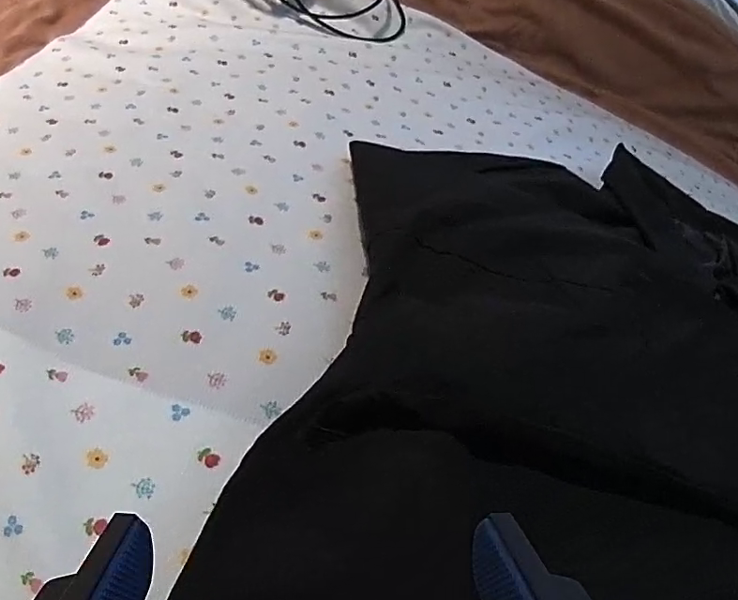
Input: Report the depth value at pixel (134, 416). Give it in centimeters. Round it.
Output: Around 18cm
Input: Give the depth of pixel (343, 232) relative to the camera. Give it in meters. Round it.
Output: Around 0.28m
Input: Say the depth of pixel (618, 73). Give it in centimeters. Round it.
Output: Around 57cm
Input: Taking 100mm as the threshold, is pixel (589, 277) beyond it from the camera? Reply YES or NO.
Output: YES
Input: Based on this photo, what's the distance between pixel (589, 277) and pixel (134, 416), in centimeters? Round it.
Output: Around 22cm
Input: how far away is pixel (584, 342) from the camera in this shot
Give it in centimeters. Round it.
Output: Around 24cm
